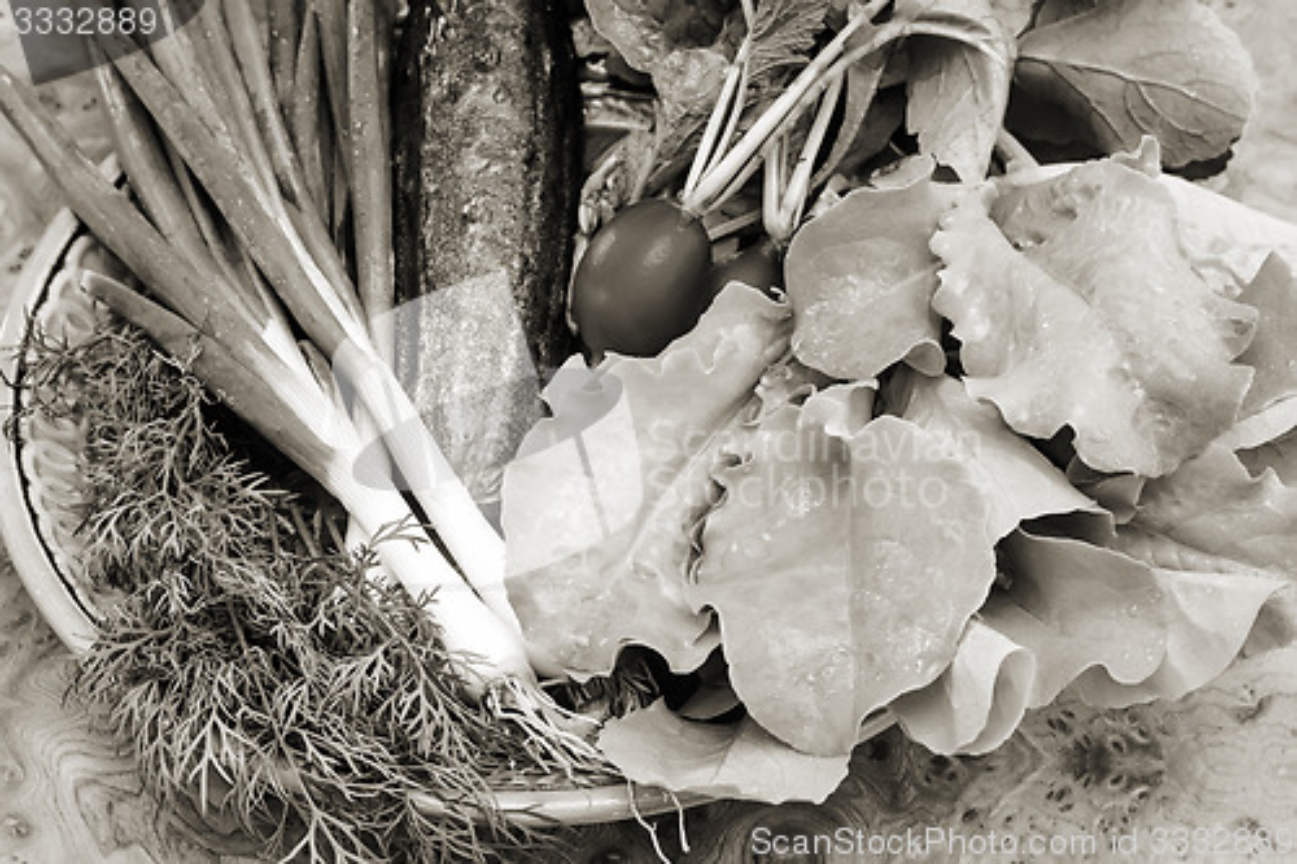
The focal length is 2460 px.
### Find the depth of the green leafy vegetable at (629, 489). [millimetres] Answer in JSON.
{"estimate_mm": 496}

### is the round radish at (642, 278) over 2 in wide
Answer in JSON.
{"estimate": false}

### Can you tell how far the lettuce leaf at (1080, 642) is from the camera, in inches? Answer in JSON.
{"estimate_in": 18.9}

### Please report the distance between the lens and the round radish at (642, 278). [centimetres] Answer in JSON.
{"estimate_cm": 52.9}

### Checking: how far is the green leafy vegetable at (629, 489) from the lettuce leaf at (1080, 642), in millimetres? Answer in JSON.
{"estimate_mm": 94}

